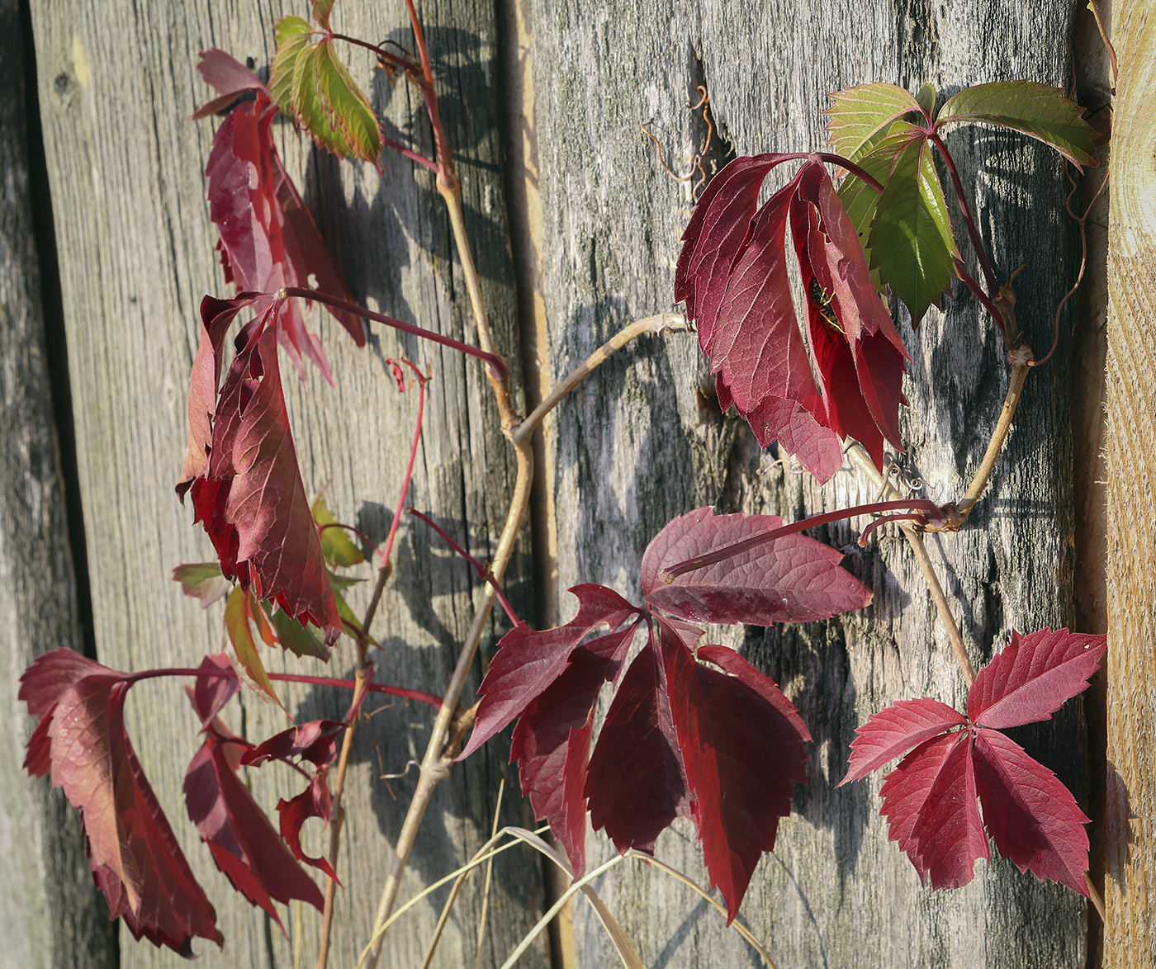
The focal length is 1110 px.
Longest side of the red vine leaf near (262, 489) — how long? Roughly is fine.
About 4 in, I think.
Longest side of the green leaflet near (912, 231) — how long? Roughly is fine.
About 2 in, I think.
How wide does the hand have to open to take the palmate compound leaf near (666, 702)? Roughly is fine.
Maybe 4 in.
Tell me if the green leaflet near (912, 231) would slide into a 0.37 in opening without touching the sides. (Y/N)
N
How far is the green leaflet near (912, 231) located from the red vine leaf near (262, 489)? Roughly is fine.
Somewhere around 7 in.
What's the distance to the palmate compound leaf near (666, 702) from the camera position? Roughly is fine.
Maybe 12 in.
